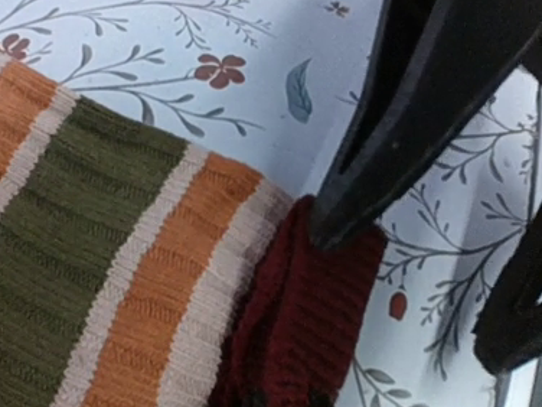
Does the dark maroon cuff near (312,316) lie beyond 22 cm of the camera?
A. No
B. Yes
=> A.
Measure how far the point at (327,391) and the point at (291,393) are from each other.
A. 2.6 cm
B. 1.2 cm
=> B.
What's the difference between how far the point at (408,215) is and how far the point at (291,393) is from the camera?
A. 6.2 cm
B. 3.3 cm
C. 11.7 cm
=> A.
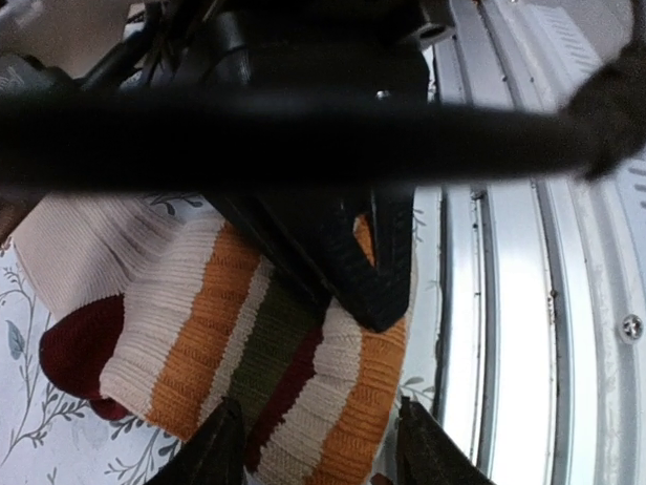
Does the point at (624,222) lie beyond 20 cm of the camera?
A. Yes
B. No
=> B.
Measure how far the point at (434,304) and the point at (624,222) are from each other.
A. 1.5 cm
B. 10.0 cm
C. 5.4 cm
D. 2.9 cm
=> B.
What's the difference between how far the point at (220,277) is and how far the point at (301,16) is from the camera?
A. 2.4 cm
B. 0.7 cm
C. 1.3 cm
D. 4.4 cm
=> D.
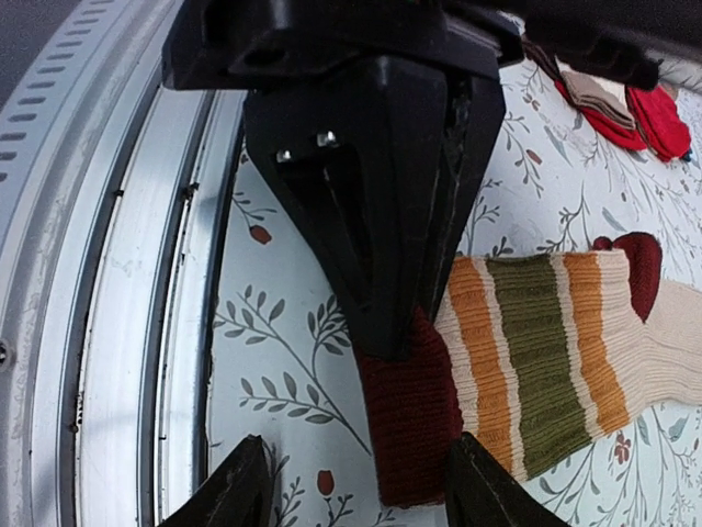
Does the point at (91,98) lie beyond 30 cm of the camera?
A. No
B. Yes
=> A.
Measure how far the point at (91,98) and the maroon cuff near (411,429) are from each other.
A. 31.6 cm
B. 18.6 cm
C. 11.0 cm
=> B.
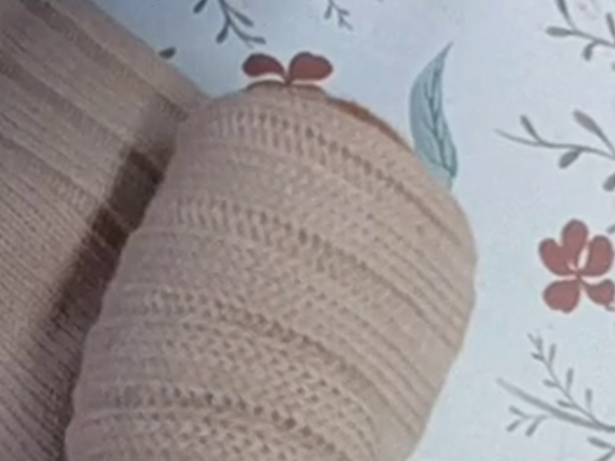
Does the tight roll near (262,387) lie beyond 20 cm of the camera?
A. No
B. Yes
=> A.
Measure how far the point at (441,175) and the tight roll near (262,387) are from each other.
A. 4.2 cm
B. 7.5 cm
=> B.
